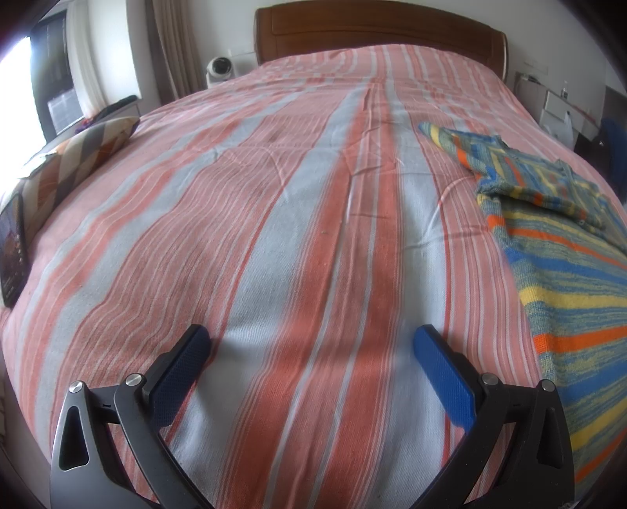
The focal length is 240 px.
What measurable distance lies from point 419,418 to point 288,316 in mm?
65

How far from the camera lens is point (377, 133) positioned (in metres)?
0.223

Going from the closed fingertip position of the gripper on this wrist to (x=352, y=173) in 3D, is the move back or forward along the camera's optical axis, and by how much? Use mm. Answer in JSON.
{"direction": "forward", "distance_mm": 34}

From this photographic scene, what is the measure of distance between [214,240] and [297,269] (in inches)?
2.10

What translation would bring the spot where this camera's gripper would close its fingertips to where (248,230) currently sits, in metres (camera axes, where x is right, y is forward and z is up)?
(-0.035, 0.000, 0.050)

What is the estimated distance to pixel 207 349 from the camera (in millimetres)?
85

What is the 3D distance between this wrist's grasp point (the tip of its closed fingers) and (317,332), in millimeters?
42

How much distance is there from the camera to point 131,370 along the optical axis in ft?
0.249

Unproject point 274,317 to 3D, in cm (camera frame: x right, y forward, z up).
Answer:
(-1.5, 9.5, -2.4)

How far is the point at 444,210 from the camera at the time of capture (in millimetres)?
132

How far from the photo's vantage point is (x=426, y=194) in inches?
5.65

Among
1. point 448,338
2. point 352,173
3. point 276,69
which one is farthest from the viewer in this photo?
point 276,69

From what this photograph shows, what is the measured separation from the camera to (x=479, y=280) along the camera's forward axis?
97 mm

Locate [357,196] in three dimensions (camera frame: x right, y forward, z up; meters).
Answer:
(0.029, 0.145, 0.038)

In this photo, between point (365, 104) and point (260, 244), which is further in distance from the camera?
point (365, 104)

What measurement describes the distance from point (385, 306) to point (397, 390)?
0.115 feet

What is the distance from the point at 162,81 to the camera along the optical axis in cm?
133.3

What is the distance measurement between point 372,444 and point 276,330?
5.6 cm

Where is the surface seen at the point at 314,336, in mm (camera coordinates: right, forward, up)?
(1, 88, -30)

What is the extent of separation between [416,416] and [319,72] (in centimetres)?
110.1

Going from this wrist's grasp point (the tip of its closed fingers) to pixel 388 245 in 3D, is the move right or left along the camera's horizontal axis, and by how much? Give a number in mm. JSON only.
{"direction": "right", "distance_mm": 38}

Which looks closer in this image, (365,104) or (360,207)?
(360,207)

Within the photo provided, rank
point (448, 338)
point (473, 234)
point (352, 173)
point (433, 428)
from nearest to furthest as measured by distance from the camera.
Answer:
point (433, 428)
point (448, 338)
point (473, 234)
point (352, 173)

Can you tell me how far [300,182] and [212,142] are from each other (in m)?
0.153

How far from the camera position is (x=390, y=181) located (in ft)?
0.512

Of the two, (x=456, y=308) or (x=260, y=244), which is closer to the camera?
(x=456, y=308)

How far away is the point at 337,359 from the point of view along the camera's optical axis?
0.082 metres
